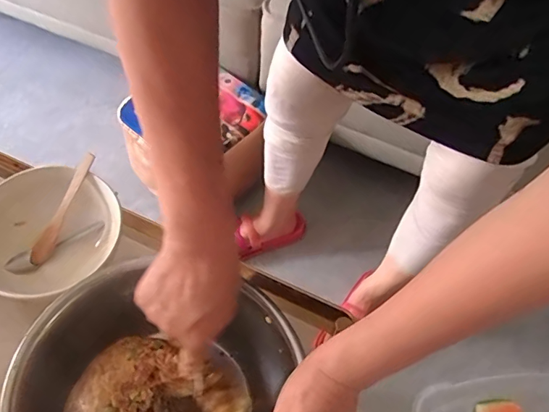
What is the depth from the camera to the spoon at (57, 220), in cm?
55.1
